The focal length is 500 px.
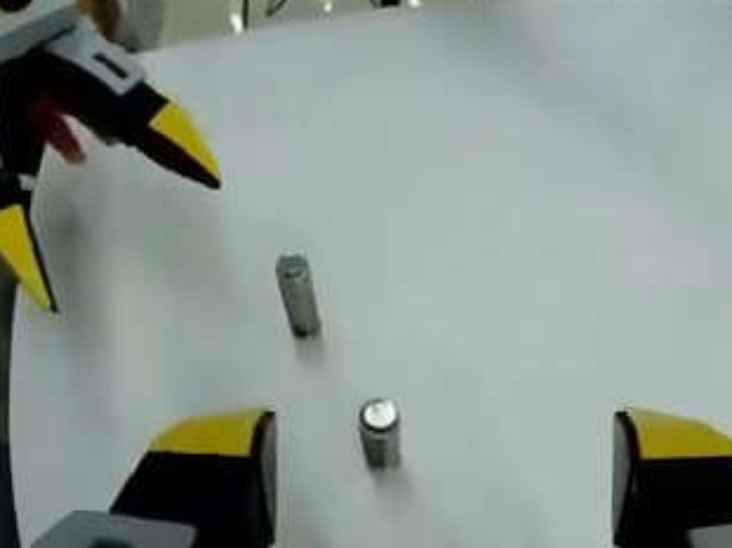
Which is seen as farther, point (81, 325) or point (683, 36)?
point (683, 36)

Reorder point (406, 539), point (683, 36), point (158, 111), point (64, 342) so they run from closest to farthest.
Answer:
point (406, 539), point (158, 111), point (64, 342), point (683, 36)

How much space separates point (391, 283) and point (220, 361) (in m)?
0.105

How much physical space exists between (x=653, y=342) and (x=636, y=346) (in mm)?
12

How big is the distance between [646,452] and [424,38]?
483mm

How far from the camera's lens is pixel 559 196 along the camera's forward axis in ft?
1.075

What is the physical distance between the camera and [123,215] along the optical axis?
0.321 m

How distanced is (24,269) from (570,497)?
0.851ft

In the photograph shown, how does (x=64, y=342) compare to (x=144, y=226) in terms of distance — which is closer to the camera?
(x=64, y=342)

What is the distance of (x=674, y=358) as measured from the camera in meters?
0.244

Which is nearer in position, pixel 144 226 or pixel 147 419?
pixel 147 419

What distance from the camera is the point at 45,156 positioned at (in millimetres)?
367

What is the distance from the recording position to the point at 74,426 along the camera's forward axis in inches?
8.93

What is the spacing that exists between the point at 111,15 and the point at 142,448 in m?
2.298

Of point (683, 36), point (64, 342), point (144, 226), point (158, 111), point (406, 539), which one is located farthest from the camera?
point (683, 36)

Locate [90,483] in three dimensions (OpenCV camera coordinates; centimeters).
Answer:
(-14.0, 10.9, 20.9)

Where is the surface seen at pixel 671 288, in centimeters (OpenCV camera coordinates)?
(19.2, 1.4, 27.4)

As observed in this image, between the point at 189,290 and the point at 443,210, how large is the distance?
16.8cm

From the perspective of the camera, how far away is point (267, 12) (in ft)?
6.923

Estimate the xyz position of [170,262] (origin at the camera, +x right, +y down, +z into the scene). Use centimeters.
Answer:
(-12.3, -0.4, 29.6)

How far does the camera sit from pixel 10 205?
0.586 feet

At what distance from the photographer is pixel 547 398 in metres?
0.236

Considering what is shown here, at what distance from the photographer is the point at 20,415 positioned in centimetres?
22.8
